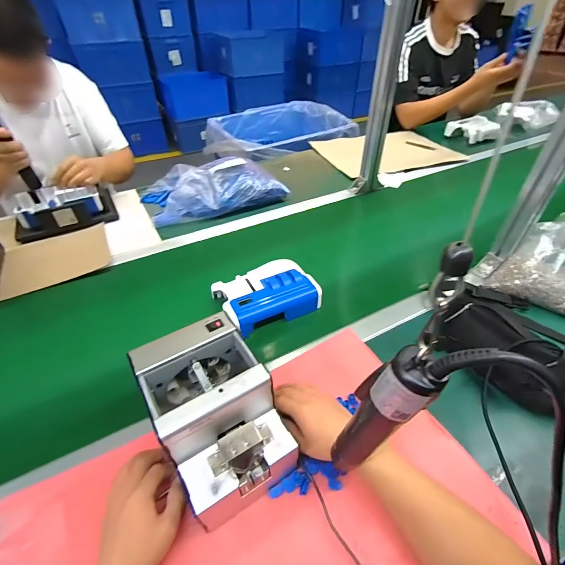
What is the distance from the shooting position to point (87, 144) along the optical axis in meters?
1.051

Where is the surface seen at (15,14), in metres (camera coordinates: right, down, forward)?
(-0.587, -0.587, 0.757)

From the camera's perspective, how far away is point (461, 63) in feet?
4.849

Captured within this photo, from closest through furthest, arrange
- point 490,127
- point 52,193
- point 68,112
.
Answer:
1. point 52,193
2. point 68,112
3. point 490,127

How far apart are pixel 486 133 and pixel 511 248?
0.917 metres

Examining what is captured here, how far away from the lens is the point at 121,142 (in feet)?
3.592

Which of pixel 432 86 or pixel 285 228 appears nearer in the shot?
pixel 285 228

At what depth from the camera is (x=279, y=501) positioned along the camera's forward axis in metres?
0.377

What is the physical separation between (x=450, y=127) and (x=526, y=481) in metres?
1.315

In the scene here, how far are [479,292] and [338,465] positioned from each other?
18.86 inches

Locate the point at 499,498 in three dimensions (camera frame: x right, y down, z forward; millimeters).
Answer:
(259, 259, 368)

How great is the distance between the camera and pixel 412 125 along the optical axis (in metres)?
1.398

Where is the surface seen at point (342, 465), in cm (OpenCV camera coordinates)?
(6.5, 19.8, 33.6)

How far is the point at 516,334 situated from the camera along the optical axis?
18.89 inches

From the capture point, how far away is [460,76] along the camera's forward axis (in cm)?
150.6

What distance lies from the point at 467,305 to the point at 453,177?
1.954 ft

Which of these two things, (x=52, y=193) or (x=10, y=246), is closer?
(x=10, y=246)

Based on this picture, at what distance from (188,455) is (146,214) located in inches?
29.39

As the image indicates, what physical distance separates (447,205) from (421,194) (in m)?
0.091

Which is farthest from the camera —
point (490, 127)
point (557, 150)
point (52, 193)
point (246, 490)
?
point (490, 127)

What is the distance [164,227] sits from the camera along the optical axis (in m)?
0.837

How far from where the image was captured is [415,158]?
4.150 feet

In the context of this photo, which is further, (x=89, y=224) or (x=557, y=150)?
(x=89, y=224)
